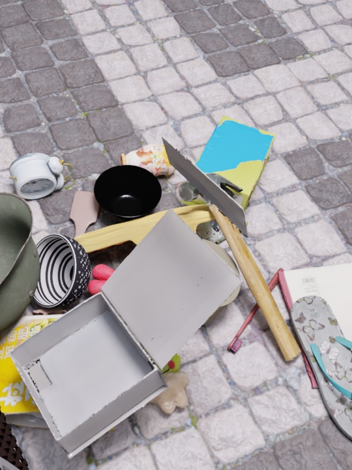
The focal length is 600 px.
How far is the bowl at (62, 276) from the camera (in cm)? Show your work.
Edges: (61, 234), (61, 308)
Physical size across the view ≈ 12.3 cm
Size in pixels = 308 − 234 = 74 px
Distance = focal length × physical size / size in pixels = 600 × 12.3 / 74 = 99.7 cm
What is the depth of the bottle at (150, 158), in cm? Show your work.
Edges: (120, 160), (169, 160)
Physical size across the view ≈ 9.4 cm
Size in pixels = 169 − 120 = 49 px
Distance = focal length × physical size / size in pixels = 600 × 9.4 / 49 = 115.1 cm
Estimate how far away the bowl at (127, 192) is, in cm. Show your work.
Edges: (93, 192), (161, 192)
Physical size across the view ≈ 12.7 cm
Size in pixels = 161 − 93 = 68 px
Distance = focal length × physical size / size in pixels = 600 × 12.7 / 68 = 112.1 cm
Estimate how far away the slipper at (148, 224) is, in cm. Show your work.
Edges: (77, 240), (212, 215)
Physical size across the view ≈ 23.7 cm
Size in pixels = √((212 − 77)² + (240 − 215)²) = 137 px
Distance = focal length × physical size / size in pixels = 600 × 23.7 / 137 = 103.8 cm
